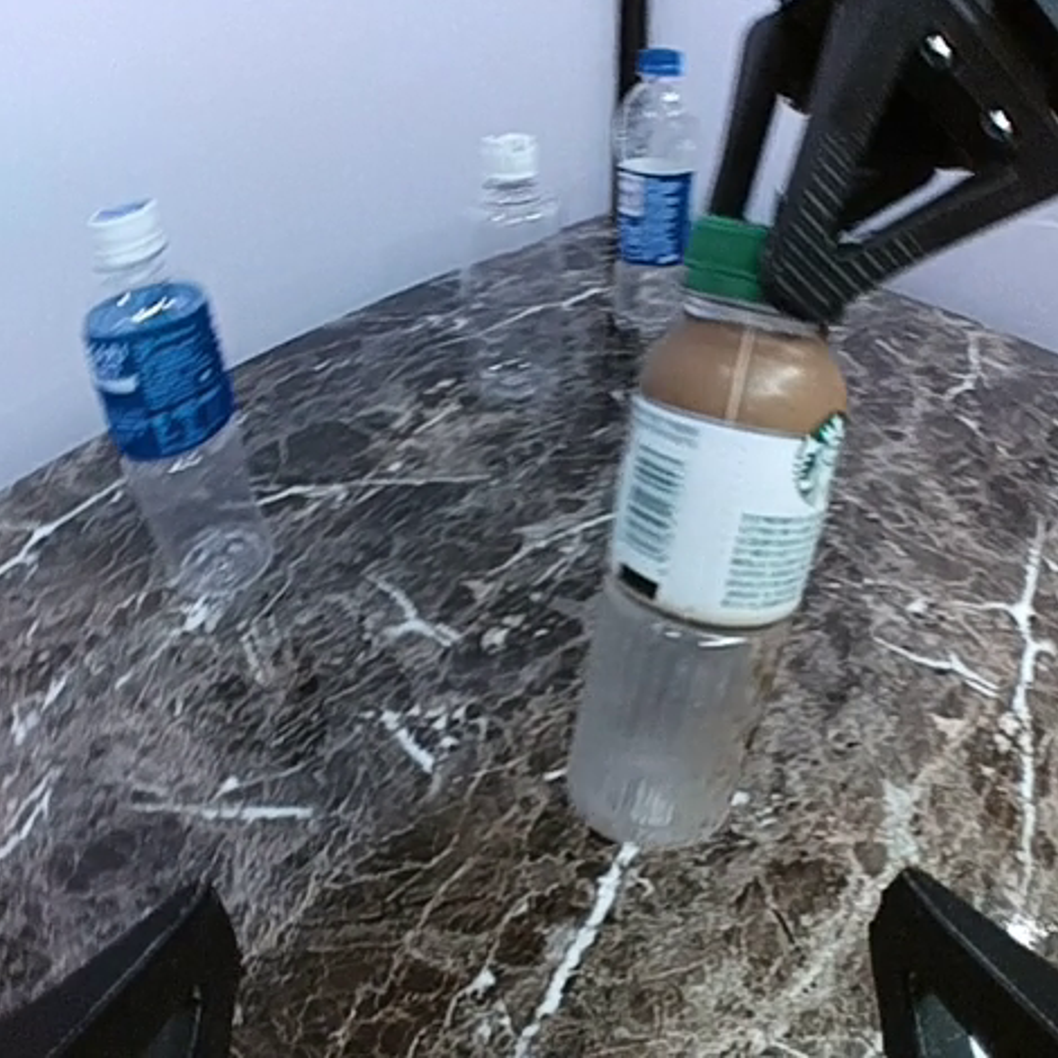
<question>Compare the true physical dimensions of the white label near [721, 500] and the green cap near [725, 246]. Which is smaller?</question>
<answer>green cap</answer>
<question>Say whether the green cap near [725, 246] appears up or down from the white label in the image.</question>
<answer>up</answer>
<question>With the barcode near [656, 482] as the fixed target, is the green cap near [725, 246] moved down or up in the image?</question>
<answer>down</answer>
